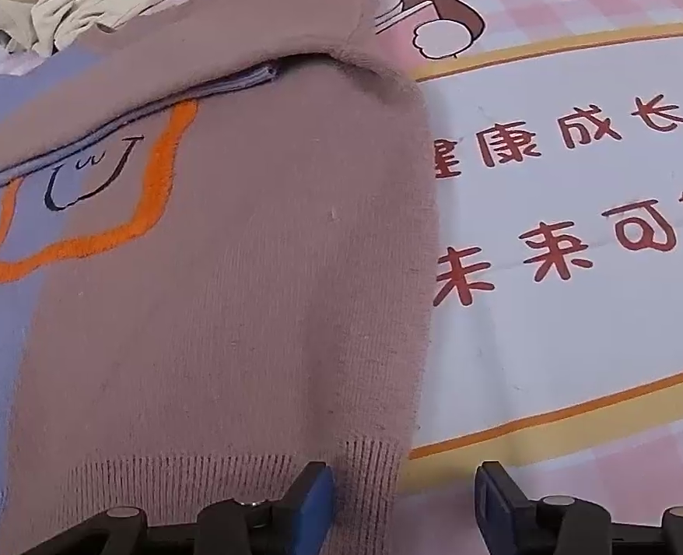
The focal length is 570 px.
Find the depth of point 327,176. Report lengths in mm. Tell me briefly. Measured from the camera, point 327,176 is 247 mm away.
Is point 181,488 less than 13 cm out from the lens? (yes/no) No.
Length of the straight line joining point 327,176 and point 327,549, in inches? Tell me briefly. From point 327,176 to point 327,549 it is 6.1 in.
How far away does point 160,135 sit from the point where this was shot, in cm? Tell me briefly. Measured from the camera, point 160,135 is 31.2 cm away.
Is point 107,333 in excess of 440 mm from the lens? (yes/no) No.
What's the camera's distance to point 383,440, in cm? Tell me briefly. Point 383,440 is at a depth of 16.4 cm.
